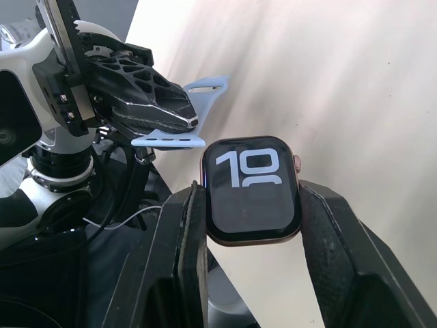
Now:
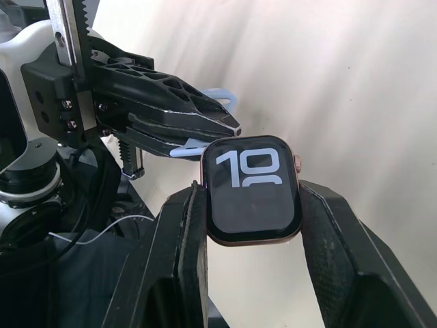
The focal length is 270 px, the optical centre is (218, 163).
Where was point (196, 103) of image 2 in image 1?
moved
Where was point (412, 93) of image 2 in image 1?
out of view
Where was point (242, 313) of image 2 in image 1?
[261, 308]
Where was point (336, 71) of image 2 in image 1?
[365, 67]
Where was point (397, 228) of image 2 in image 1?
[427, 227]
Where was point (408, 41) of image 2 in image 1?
out of view
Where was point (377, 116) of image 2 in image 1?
[408, 112]
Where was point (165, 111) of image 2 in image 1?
moved
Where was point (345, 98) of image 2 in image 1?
[375, 94]
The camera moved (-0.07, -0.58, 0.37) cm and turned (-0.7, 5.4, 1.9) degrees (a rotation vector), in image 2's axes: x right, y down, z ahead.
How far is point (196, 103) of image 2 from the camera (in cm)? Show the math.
In image 1: it moved, so can't triangulate
Depth by eye ≈ 11.6 cm
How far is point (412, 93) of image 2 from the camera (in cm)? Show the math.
In image 1: out of view, so can't triangulate
Depth by eye ≈ 12.7 cm
